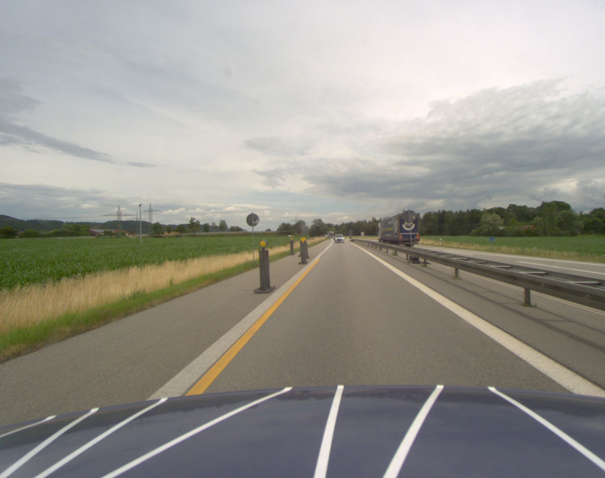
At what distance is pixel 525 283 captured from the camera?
17.1ft

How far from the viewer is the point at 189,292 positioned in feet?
31.8

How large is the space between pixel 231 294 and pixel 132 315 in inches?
107

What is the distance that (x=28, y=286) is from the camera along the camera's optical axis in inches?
743

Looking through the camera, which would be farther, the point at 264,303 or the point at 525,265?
the point at 525,265

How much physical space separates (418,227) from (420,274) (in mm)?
21638

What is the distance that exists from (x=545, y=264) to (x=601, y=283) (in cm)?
564

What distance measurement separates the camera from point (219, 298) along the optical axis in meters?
8.62

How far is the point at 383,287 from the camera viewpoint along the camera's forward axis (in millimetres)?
8887

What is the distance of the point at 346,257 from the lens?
21.2 m

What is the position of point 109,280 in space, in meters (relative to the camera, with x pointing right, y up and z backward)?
(-10.76, -2.39, -18.48)

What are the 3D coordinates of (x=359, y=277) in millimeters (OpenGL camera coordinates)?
(2318, -1498, -11307)

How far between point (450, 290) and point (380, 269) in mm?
5267

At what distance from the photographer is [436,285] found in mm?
8964

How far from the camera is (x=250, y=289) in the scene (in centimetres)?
977

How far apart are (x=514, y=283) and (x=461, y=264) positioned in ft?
9.20

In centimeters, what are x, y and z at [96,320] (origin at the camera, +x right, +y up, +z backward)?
(-415, -167, -668)

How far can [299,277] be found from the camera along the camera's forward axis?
1213 centimetres

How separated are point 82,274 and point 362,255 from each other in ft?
63.5

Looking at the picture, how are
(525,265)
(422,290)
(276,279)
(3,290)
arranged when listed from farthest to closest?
(3,290) → (525,265) → (276,279) → (422,290)

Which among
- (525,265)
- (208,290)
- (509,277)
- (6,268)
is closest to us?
(509,277)

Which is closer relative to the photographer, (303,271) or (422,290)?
(422,290)

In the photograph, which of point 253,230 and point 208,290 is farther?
point 253,230
